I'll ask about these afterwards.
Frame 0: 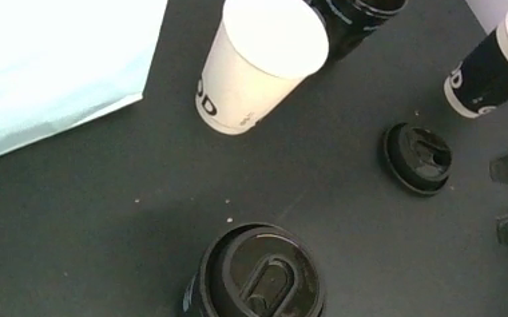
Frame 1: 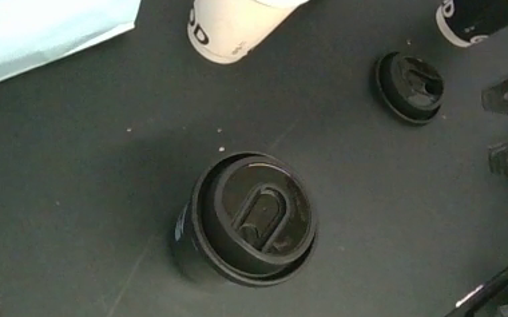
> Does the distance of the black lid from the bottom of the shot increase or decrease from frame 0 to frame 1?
increase
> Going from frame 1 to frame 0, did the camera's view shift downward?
no
